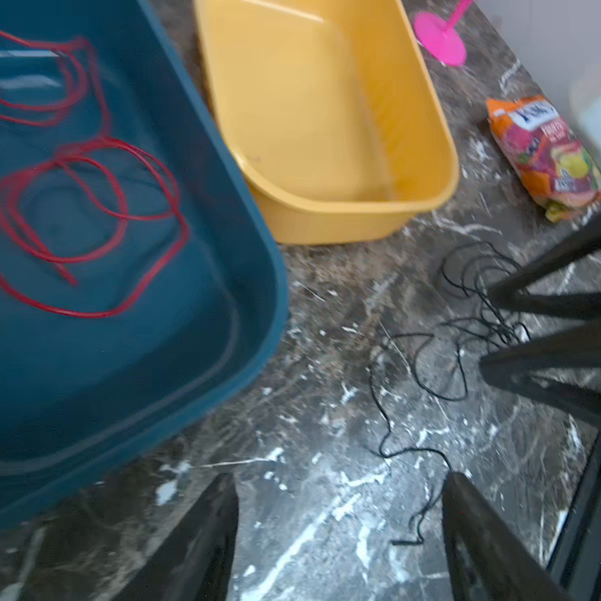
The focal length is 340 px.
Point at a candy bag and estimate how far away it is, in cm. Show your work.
Location: (562, 180)
Endpoints: (511, 102), (582, 209)
Size in pixels = √((582 − 511)² + (209 − 102)²) = 128 px
Physical size ≈ 13.8 cm
Distance from the camera = focal length × physical size ÷ size in pixels = 340 × 13.8 ÷ 128 = 36.7 cm
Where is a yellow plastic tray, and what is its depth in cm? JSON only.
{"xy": [332, 123], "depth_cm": 28.5}
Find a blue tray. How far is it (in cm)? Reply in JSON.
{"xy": [15, 399], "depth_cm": 15.4}
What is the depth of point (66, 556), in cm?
14.9
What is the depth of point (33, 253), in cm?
16.2
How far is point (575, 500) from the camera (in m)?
0.27
